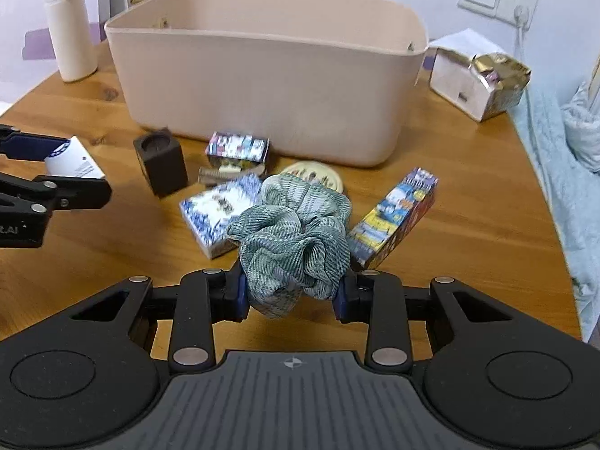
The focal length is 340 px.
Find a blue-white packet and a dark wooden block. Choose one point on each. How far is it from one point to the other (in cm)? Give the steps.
Blue-white packet: at (220, 208), depth ≈ 23.4 cm
Dark wooden block: at (159, 157), depth ≈ 24.3 cm
Offset in the image plane ≈ 6.3 cm
Depth offset = 24.3 - 23.4 = 0.9 cm
Straight-line distance = sqrt(offset in the image plane^2 + depth offset^2) = sqrt(6.3^2 + 0.9^2) = 6.4 cm
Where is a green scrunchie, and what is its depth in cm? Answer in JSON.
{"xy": [292, 229], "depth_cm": 12.3}
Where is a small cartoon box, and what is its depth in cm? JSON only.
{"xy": [237, 147], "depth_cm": 28.2}
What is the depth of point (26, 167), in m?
0.285
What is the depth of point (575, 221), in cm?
33.8
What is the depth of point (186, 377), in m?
0.050
